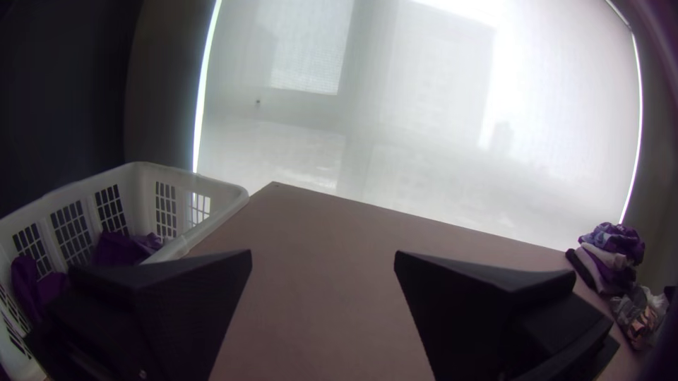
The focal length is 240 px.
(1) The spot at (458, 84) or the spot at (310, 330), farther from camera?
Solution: The spot at (458, 84)
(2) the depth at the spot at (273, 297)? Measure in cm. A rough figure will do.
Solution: 24 cm
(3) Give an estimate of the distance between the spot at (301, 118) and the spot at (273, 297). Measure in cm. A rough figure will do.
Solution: 53 cm
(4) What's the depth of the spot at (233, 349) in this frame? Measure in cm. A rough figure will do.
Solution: 17 cm
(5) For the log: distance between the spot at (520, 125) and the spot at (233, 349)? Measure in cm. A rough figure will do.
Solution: 82 cm
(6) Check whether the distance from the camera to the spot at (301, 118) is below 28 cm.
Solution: No
